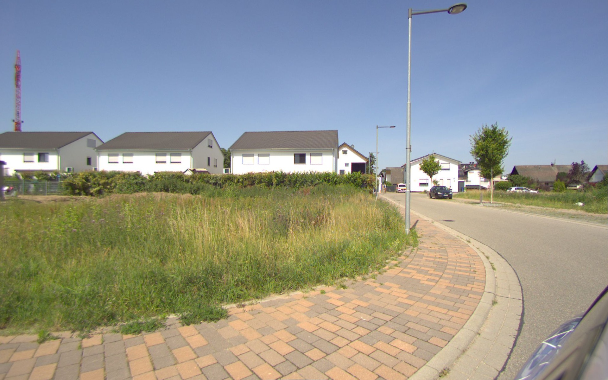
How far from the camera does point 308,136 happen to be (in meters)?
44.5

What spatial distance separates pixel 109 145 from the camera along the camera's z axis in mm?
44565

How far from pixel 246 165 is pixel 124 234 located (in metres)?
36.1

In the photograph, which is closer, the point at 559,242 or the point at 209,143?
the point at 559,242

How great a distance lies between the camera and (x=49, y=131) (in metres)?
51.0

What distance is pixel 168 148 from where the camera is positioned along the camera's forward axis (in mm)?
42663

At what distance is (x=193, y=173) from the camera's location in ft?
104

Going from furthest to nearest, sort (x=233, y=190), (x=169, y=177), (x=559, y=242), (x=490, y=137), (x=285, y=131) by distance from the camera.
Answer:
(x=285, y=131), (x=169, y=177), (x=233, y=190), (x=490, y=137), (x=559, y=242)

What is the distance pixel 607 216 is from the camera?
42.6 feet

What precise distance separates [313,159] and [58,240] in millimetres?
36373

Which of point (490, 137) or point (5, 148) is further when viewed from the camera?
point (5, 148)

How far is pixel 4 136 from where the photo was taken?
49.0m

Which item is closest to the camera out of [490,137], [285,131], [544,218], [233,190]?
[544,218]

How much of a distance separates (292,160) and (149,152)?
19947 mm

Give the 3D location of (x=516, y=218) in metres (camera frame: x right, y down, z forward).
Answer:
(9.31, 1.31, 13.51)

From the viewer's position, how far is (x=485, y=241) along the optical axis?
27.8 ft

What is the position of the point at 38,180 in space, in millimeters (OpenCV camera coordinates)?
(-31975, -681, 38448)

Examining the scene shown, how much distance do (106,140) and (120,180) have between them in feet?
65.1

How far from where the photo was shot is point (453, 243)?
26.3ft

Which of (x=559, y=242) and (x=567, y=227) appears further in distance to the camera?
(x=567, y=227)

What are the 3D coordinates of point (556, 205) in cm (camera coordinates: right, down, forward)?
(1589, 111, 1945)

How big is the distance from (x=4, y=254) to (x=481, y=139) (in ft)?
84.0

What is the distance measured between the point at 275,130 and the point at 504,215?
37051 millimetres
